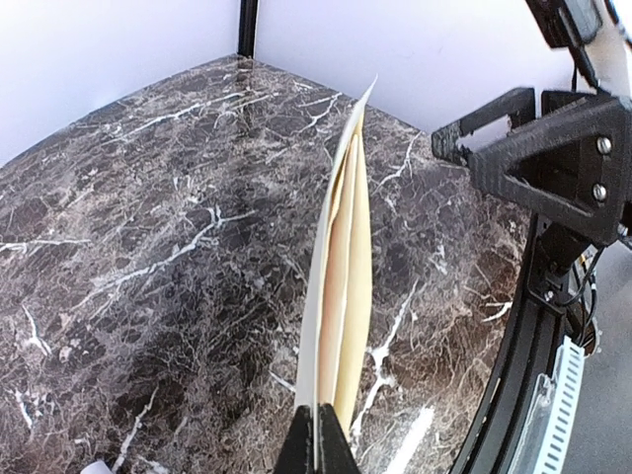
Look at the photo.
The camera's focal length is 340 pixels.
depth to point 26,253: 12 in
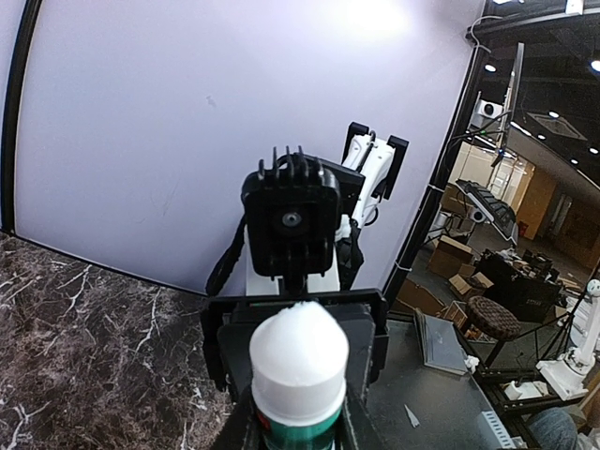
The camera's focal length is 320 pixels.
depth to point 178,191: 26 in
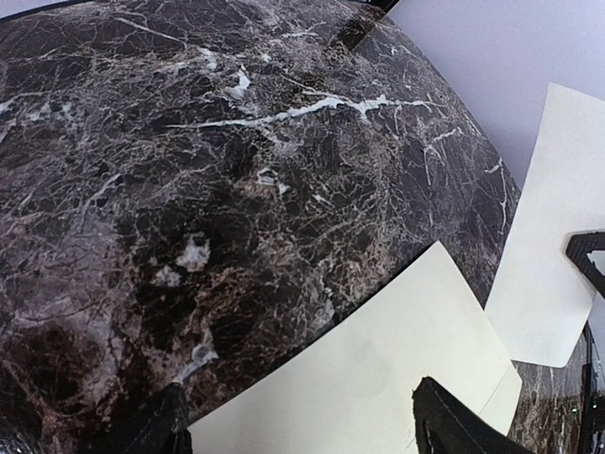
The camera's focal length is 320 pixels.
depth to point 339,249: 6 in
